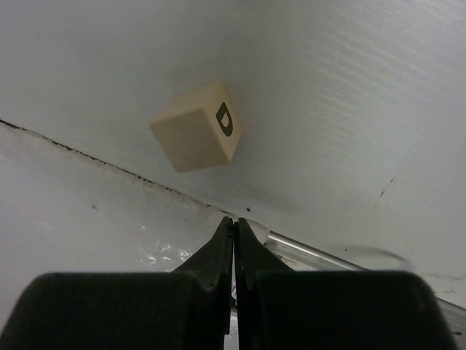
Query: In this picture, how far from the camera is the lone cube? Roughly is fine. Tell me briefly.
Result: 12 centimeters.
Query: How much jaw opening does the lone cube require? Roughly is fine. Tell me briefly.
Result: Maybe 4 centimeters.
